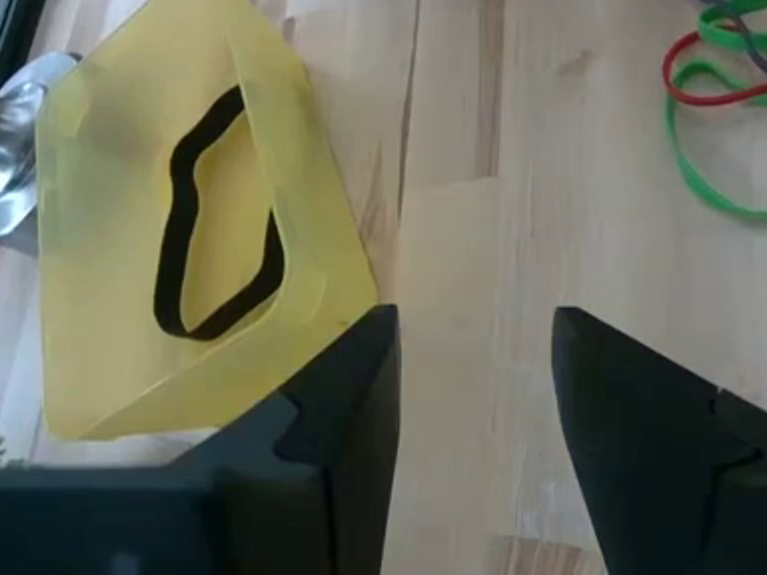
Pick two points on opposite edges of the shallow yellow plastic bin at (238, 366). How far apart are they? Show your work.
Actual size ~ 13.6 cm
Edge pixels: (40, 249), (330, 155)
Size in pixels = sqrt((330 - 40)**2 + (249 - 155)**2) = 305 px
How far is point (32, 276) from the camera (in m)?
0.402
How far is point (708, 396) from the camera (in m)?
0.073
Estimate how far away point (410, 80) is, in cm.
29.3
